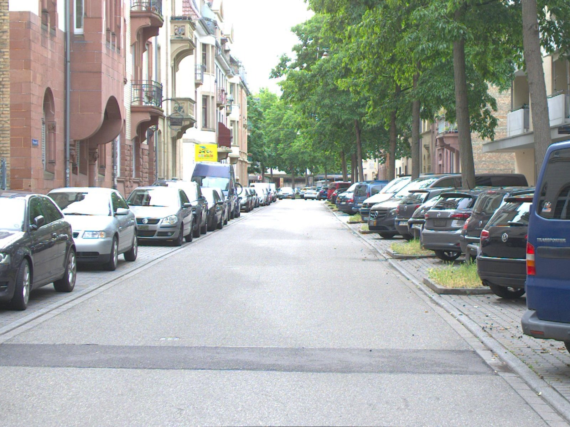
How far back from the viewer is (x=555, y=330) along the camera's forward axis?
9.62 meters

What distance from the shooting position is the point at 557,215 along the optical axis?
9728mm

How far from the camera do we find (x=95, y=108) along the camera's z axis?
33179 millimetres

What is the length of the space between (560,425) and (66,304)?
27.8 feet

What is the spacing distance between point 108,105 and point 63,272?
17.7 meters

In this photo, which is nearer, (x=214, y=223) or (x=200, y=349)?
(x=200, y=349)

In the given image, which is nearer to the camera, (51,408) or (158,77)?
(51,408)

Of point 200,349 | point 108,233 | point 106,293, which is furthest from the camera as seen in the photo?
point 108,233

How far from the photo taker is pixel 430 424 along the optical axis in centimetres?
804

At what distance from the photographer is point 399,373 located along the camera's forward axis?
10089 millimetres

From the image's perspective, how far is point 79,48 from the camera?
3305 centimetres

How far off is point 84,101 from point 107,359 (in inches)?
921

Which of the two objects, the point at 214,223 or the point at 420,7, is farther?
the point at 214,223

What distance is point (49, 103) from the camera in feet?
98.5

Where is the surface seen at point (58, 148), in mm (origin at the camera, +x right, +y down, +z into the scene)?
(-5903, -1696, 31866)

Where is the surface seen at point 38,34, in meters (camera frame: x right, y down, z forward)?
(-5.87, -4.24, 29.08)

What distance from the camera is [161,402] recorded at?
8764 millimetres

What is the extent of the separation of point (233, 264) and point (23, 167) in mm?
8289

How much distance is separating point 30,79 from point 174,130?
27.0 meters

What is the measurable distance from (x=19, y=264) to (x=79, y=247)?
3.01 meters

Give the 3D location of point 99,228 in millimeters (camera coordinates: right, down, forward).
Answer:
(-3156, 265, 20810)

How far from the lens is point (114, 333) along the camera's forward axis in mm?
12345

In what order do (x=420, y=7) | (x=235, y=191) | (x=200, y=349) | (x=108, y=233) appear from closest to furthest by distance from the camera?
1. (x=200, y=349)
2. (x=108, y=233)
3. (x=420, y=7)
4. (x=235, y=191)
